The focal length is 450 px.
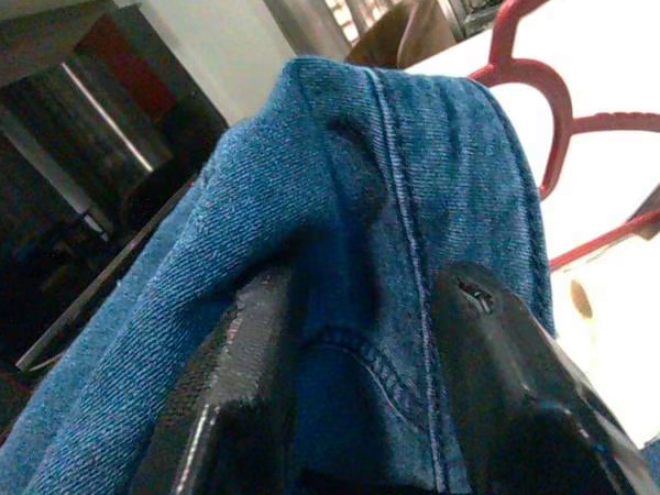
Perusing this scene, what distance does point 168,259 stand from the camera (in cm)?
8.9

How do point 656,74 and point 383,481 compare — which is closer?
point 383,481

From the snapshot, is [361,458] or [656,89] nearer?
[361,458]

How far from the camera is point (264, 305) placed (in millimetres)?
75

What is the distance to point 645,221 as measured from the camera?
248mm

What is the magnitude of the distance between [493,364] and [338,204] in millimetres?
54

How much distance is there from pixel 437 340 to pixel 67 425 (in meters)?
0.072

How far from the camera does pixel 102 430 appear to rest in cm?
7.7

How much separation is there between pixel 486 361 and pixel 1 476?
9.8cm

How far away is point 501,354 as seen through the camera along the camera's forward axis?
0.217ft

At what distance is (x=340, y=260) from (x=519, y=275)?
0.148 feet

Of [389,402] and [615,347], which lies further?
[615,347]

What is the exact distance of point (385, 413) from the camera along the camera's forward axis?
0.116m

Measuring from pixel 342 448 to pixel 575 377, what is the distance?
0.228ft

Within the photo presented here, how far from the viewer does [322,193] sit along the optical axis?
0.337 ft

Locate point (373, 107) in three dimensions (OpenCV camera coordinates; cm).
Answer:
(1.1, -3.4, 10.9)

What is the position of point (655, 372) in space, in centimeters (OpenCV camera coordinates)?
(13.8, 5.3, 18.8)

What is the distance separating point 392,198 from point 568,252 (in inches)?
7.47

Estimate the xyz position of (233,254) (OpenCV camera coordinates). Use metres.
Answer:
(-0.018, 0.001, 0.086)

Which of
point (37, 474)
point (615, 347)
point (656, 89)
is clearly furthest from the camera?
point (656, 89)

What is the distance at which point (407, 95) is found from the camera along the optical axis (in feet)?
0.364

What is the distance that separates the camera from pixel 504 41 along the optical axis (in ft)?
0.445

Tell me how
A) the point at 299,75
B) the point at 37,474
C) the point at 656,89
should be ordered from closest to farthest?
1. the point at 37,474
2. the point at 299,75
3. the point at 656,89
